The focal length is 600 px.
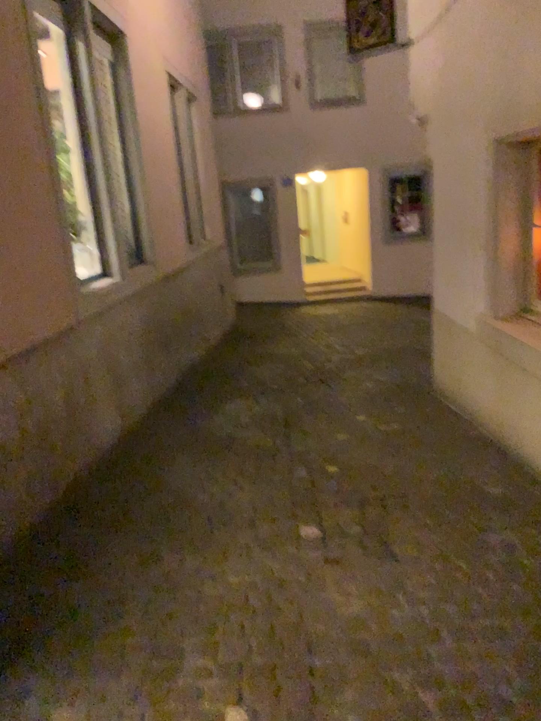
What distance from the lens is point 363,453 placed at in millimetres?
3877

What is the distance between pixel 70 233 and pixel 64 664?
9.09ft

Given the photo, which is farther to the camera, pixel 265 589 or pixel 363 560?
pixel 363 560

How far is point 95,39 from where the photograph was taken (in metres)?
4.62

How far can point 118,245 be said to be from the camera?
193 inches

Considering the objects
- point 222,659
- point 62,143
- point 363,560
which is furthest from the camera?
point 62,143

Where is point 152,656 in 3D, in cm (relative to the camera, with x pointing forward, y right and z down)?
(200, -39, 101)

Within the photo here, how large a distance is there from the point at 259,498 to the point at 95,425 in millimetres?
1256

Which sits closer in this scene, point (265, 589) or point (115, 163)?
point (265, 589)

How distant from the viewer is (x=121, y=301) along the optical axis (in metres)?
4.65

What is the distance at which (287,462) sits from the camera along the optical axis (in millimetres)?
3852

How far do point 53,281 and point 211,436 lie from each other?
169 cm

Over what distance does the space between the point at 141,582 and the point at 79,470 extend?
126cm

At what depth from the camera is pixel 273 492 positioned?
11.0 ft

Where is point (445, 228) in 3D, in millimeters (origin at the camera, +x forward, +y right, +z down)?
(4523, 1322, -936)

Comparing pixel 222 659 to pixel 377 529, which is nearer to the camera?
pixel 222 659

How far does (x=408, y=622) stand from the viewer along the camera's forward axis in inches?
81.1

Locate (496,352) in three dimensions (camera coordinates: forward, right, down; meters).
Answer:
(3.64, 1.37, 0.00)

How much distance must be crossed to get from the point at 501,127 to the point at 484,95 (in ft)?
1.02

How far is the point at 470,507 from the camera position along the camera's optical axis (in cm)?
292

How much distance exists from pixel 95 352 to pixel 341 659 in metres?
2.70

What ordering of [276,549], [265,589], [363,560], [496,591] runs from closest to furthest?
[496,591]
[265,589]
[363,560]
[276,549]

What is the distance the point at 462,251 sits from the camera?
4.09 meters
